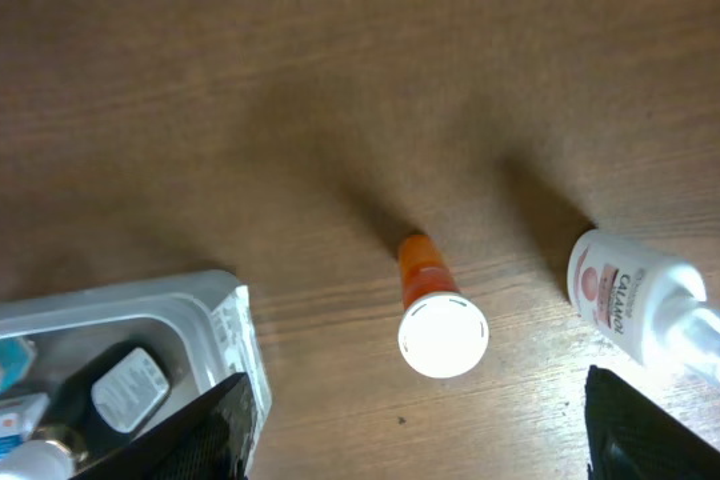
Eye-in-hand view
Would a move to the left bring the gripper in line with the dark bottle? Yes
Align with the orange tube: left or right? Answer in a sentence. For the orange tube, it's right.
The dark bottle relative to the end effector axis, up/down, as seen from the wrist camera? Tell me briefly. 114 mm down in the wrist view.
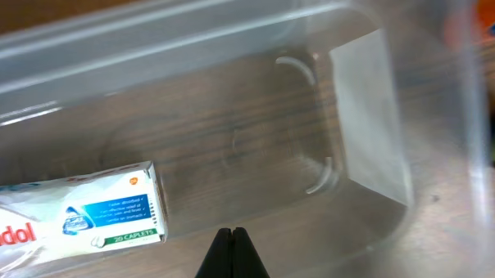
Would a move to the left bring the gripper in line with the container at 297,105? No
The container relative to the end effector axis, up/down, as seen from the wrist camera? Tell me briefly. 16 mm up in the wrist view.
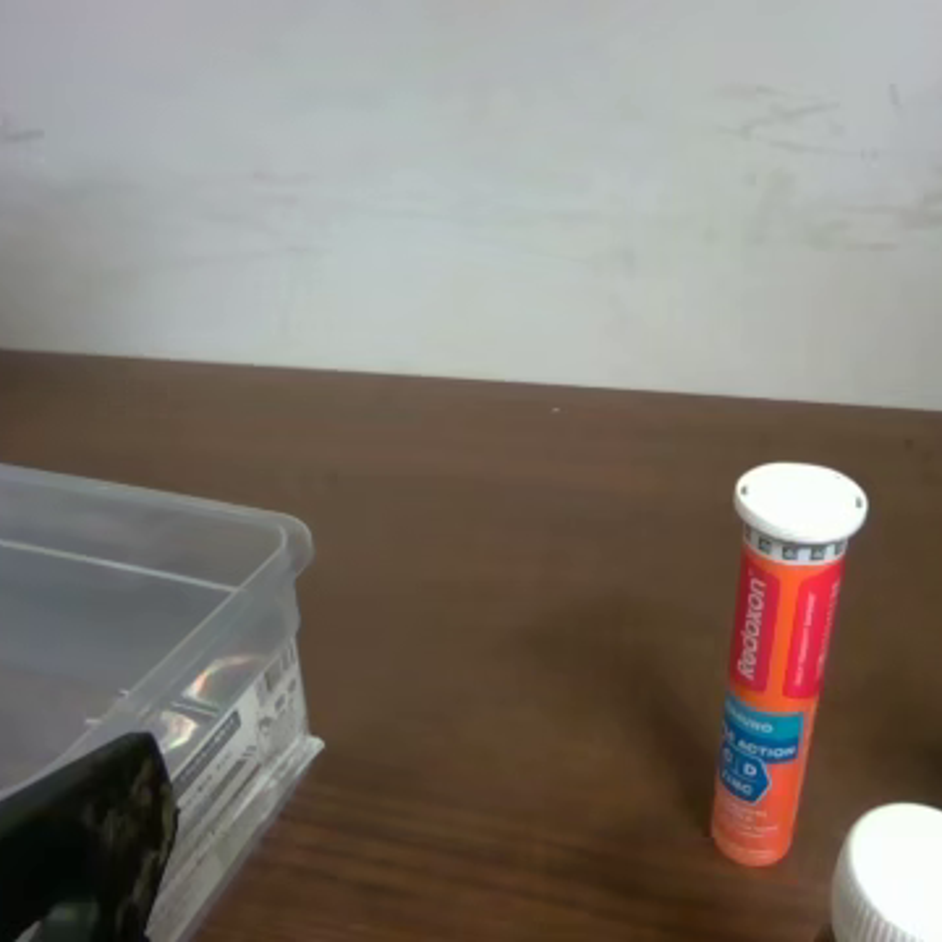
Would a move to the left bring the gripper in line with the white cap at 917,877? No
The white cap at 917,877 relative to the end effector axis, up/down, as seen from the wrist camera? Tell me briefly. 58 mm down in the wrist view.
